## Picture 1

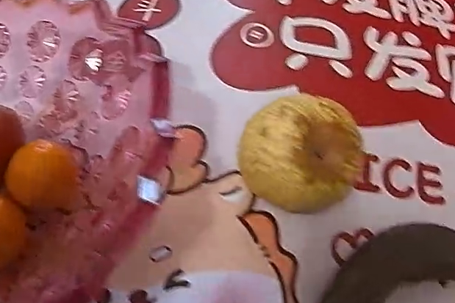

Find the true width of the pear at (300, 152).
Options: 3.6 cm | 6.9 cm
6.9 cm
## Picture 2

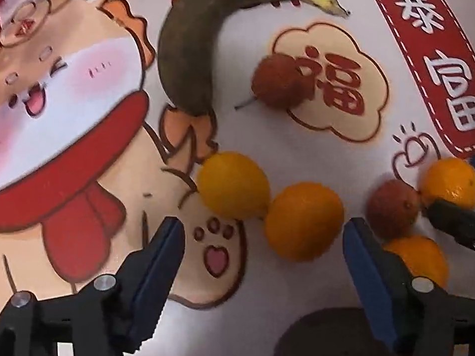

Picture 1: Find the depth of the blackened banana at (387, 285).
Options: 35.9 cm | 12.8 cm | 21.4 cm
21.4 cm
